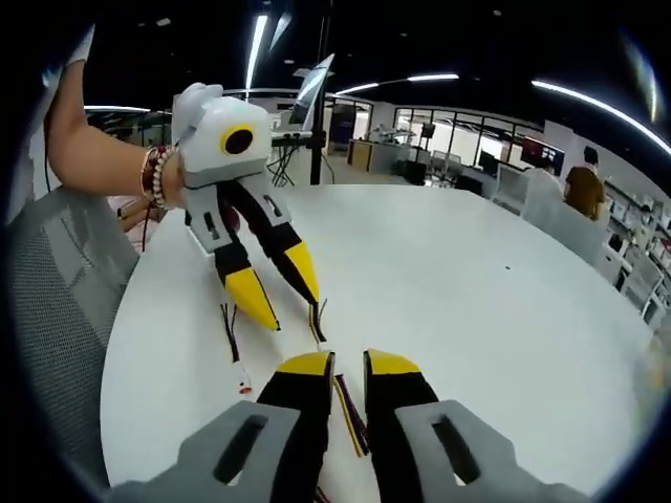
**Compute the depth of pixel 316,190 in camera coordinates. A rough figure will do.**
583 mm

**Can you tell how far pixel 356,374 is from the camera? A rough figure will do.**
158 mm

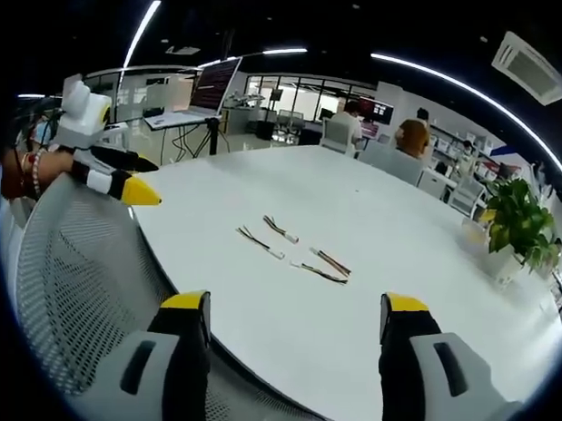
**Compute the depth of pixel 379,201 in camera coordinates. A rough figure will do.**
599 mm

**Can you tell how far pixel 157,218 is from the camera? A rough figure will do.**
324 mm

